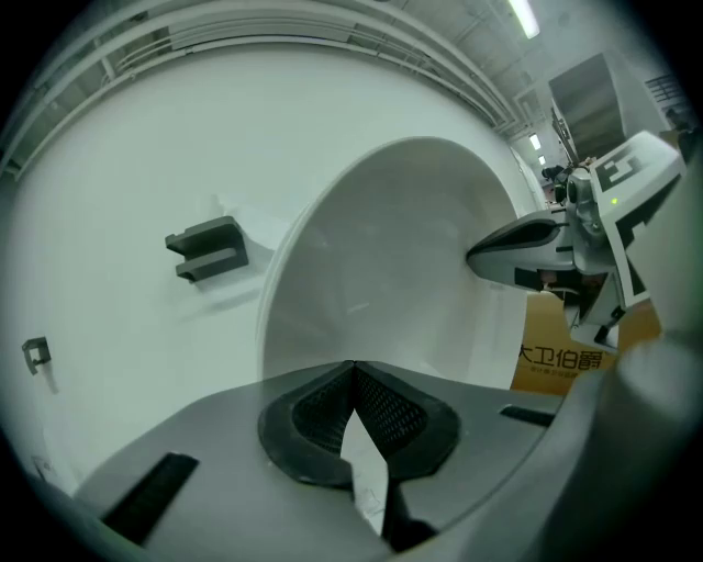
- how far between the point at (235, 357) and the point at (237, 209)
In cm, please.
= 38.7
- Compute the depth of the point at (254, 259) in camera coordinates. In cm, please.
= 39.2
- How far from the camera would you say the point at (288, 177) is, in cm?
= 44.0
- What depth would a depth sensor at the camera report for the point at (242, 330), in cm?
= 36.0
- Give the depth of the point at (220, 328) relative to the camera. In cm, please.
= 34.0
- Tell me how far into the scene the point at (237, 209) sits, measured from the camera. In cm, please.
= 37.7
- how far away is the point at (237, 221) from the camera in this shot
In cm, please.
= 36.8
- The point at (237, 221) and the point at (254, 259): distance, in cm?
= 11.1
